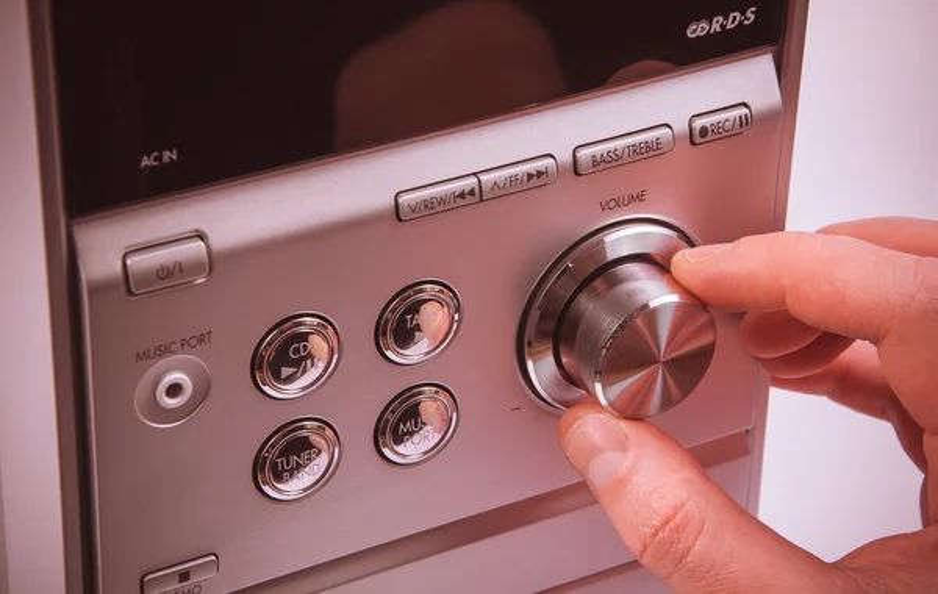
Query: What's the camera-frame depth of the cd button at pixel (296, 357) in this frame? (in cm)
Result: About 44.4 centimetres
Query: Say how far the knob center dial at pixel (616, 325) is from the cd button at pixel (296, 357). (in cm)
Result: About 7.7 centimetres
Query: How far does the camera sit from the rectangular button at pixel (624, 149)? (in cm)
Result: About 46.4 centimetres
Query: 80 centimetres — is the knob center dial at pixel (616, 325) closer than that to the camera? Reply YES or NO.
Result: YES
